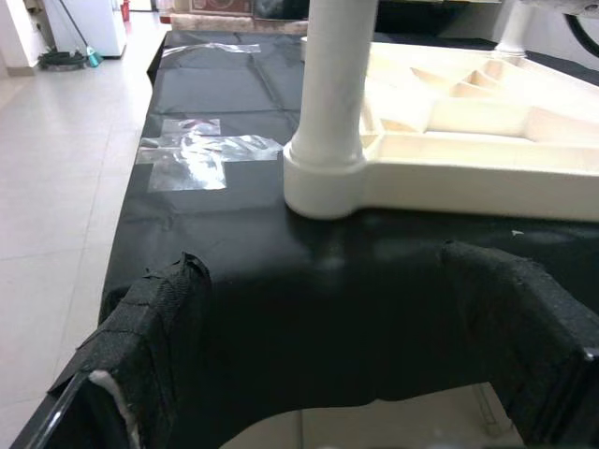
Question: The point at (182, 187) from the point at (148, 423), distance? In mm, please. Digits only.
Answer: 224

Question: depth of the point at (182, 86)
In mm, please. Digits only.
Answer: 481

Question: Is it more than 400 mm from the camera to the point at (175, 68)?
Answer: yep

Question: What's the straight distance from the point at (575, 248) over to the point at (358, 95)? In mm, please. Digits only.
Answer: 173

